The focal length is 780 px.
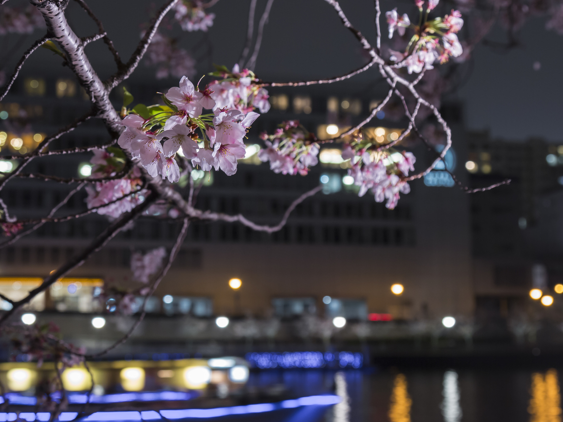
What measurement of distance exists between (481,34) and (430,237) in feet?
199

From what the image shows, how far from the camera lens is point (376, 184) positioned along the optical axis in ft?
11.2

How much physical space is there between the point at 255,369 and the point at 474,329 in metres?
21.0

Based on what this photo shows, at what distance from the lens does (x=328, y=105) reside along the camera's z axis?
6246 centimetres

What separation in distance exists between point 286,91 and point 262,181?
23.9 ft

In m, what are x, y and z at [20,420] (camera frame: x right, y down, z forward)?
(-1.50, 1.21, 4.43)

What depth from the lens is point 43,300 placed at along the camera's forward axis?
169 ft

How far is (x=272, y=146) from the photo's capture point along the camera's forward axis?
3517 mm

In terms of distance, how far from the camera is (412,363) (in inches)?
1808

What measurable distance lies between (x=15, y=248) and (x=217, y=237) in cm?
1422

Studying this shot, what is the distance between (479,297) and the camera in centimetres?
6786

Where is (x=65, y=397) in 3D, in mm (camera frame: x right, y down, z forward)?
(-1050, 908, 3769)

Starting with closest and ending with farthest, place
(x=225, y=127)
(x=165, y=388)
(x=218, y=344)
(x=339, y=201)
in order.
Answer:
(x=225, y=127), (x=165, y=388), (x=218, y=344), (x=339, y=201)

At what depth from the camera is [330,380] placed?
38.9 metres

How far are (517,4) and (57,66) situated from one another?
169 feet

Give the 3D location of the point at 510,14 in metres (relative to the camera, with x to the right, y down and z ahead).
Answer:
(1.57, -1.35, 5.48)

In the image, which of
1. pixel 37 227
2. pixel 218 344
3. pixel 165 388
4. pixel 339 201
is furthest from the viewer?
pixel 339 201

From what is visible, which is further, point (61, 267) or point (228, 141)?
point (61, 267)

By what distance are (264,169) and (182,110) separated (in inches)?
2292

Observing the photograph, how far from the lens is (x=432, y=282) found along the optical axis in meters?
63.3

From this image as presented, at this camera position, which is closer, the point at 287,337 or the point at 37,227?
the point at 37,227

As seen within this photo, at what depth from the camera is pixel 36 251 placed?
2084 inches

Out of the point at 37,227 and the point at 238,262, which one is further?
the point at 238,262
